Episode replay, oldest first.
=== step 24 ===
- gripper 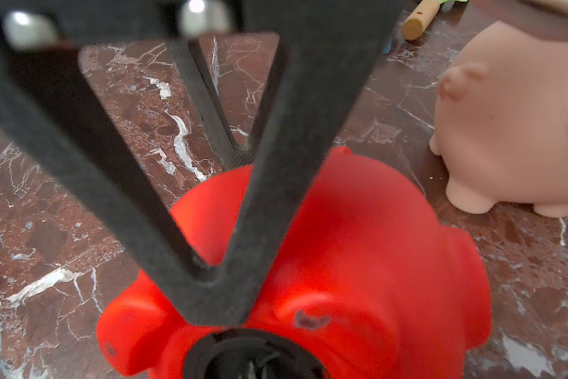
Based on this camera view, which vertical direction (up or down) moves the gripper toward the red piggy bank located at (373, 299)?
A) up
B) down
A)
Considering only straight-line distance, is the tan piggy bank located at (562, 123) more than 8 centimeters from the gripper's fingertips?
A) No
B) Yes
B)
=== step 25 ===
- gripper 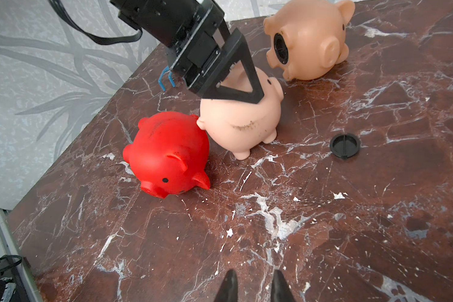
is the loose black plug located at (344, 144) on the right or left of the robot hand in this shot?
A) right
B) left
A)
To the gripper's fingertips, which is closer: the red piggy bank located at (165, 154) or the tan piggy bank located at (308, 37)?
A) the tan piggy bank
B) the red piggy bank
B)
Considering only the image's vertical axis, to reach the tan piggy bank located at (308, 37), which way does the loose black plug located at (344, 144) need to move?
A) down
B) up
B)
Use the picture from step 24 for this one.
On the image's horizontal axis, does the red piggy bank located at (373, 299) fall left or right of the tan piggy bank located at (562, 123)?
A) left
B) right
A)
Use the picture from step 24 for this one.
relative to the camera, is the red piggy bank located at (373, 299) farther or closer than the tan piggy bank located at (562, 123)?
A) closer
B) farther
A)
